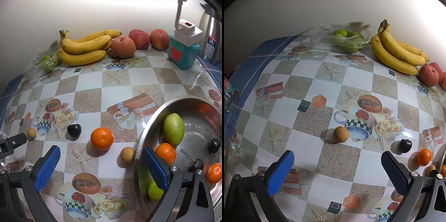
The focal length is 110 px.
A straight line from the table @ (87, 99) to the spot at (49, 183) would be 21 centimeters long.
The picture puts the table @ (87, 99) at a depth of 23 centimeters.
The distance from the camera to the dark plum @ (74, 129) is 18 centimeters.
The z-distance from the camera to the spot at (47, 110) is 24 centimeters.
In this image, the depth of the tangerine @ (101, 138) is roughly 15 centimeters.
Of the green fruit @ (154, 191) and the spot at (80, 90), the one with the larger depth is the spot at (80, 90).
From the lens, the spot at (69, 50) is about 27 centimeters away.
